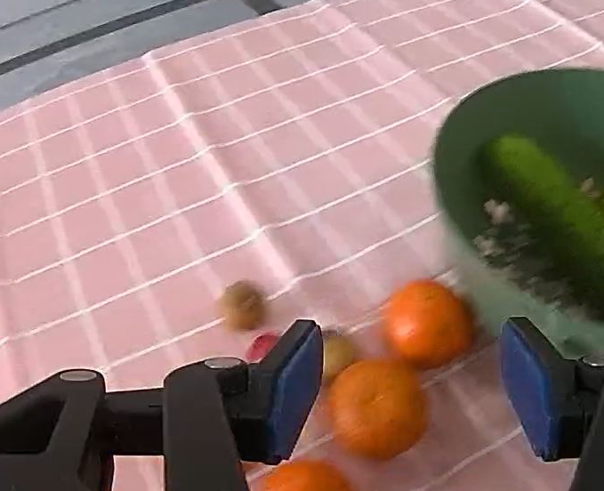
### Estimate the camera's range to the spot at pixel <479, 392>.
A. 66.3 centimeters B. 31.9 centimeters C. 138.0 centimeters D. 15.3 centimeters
B.

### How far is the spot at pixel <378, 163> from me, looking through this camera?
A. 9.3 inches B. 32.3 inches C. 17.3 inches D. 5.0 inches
C.

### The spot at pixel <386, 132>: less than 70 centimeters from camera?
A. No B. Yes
B.

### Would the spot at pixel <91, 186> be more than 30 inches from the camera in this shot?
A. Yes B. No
B.

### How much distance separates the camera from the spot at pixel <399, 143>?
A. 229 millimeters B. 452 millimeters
B.

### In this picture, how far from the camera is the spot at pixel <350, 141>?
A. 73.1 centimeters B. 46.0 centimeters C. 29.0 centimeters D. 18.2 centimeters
B.

